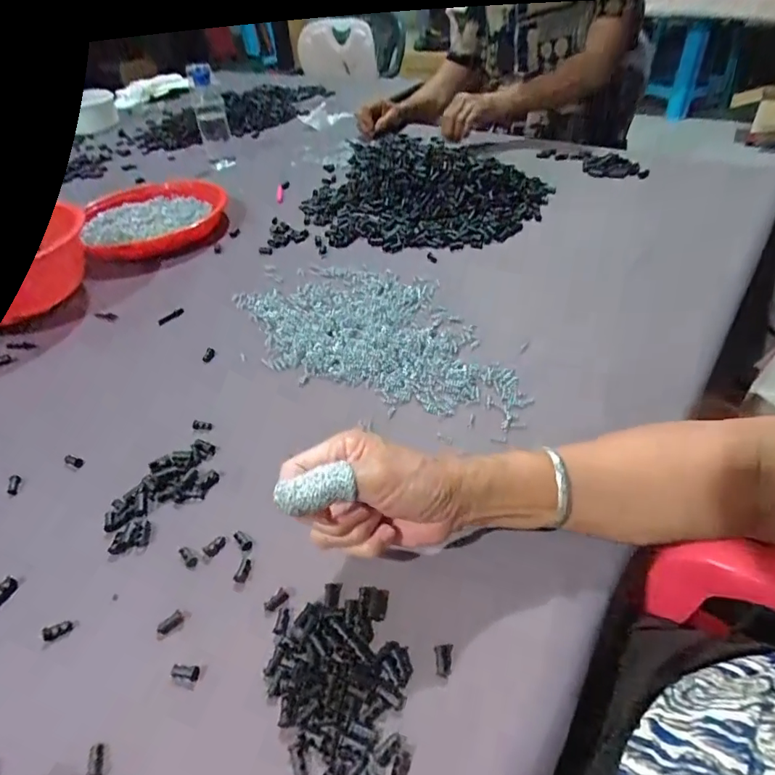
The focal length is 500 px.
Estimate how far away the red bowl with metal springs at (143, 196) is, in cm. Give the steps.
Endpoints: (83, 229), (224, 211)
True size ~ 22.7 cm
Size in pixels = sqrt((224 - 83)**2 + (229 - 211)**2) = 142 px
Depth = focal length * true size / size in pixels = 500 * 22.7 / 142 = 79.9 cm
